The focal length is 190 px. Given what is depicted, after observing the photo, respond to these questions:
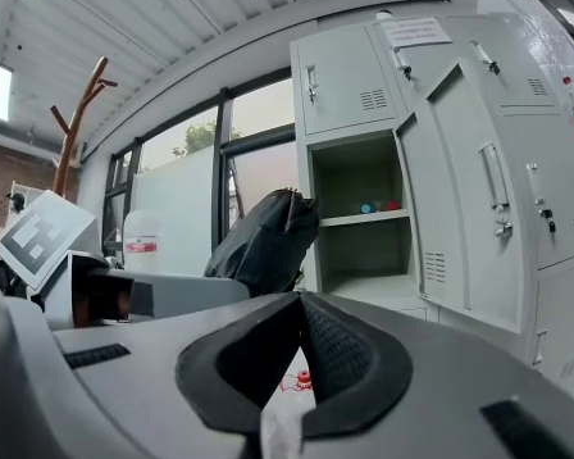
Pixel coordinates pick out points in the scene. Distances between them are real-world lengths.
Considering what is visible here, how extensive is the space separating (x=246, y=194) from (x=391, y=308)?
4.405ft

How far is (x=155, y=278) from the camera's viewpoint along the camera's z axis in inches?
4.34

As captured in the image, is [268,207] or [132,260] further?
[132,260]

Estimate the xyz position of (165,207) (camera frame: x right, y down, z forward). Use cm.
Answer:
(-129.5, -20.4, 189.4)

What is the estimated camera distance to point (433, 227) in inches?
13.39

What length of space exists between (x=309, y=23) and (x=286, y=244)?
179.7cm

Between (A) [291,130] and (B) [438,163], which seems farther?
(A) [291,130]

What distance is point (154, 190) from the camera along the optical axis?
2.031 m

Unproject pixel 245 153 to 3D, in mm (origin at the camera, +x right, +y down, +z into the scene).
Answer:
(-358, -632, 1525)

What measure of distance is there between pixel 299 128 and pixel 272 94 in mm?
1316

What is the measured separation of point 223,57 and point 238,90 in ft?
1.186

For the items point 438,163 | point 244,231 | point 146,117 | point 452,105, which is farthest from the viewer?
point 146,117

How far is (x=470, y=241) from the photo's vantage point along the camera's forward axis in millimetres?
248

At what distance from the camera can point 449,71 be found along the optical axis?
191 millimetres

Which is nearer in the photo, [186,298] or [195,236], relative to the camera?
[186,298]

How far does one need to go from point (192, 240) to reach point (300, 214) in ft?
5.697

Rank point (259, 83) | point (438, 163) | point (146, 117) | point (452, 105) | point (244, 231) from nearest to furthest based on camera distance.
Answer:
point (244, 231) < point (452, 105) < point (438, 163) < point (259, 83) < point (146, 117)

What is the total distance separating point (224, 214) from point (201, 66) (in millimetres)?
1412

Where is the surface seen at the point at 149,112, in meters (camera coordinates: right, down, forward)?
(-1.747, -1.372, 1.853)

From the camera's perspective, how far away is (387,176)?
0.781m

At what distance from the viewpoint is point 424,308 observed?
0.384 metres

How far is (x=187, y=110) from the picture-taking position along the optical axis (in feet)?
6.135

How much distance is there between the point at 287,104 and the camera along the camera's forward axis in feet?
4.563
